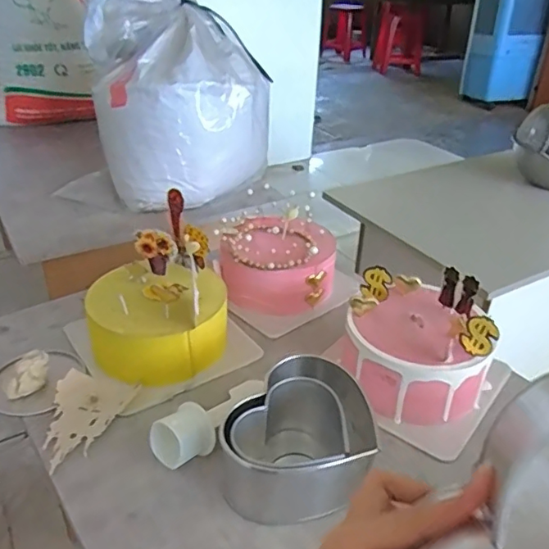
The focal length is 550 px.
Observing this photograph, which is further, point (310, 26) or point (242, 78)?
point (310, 26)

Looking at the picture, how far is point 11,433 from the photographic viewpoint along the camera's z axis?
3.987 ft

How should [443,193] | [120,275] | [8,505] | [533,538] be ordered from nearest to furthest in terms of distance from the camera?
[533,538]
[120,275]
[8,505]
[443,193]

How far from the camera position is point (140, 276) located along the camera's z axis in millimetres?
738

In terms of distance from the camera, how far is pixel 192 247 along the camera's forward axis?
71.8 cm

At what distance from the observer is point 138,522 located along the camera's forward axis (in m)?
0.542

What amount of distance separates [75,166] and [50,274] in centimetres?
46.1

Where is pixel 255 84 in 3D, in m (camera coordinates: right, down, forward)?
(-0.039, -0.387, 1.126)

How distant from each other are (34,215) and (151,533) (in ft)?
2.644

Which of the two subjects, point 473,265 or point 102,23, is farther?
point 473,265

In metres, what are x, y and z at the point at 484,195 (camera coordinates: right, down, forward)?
(0.544, -0.205, 1.427)

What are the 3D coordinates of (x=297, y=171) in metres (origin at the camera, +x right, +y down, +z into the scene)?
(0.113, -0.499, 2.676)

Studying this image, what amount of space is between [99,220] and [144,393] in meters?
0.524

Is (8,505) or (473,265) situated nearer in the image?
(8,505)

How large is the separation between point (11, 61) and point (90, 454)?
4.356 ft

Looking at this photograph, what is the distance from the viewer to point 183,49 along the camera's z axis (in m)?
1.055

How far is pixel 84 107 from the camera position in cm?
150.5

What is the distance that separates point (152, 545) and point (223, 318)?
0.269 metres

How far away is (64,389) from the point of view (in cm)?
66.3

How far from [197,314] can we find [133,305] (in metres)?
0.091

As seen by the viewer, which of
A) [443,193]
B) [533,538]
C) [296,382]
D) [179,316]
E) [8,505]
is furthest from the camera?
[443,193]

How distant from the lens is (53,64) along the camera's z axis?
142.6cm

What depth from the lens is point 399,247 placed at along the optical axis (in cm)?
137.9
